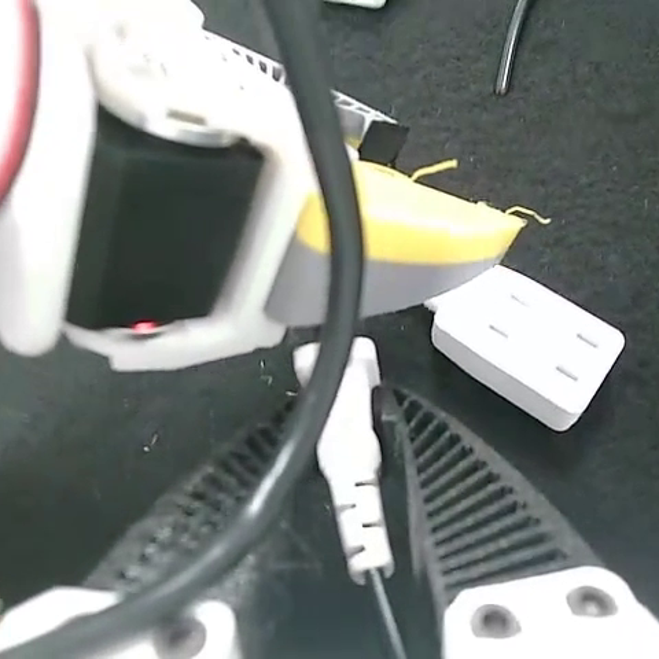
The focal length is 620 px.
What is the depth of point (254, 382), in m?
0.189
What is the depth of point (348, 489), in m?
0.114
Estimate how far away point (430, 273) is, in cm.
11.3
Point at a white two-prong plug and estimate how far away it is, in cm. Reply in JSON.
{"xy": [353, 474], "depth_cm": 11.5}
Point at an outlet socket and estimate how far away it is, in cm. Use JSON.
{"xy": [529, 345], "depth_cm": 16.9}
